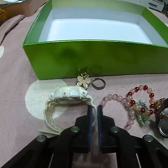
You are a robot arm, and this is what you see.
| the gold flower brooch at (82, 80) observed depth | 15.7 cm |
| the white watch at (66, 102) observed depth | 13.8 cm |
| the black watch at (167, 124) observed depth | 12.2 cm |
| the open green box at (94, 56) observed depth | 13.3 cm |
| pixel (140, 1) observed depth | 132.8 cm |
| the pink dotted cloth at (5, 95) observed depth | 14.8 cm |
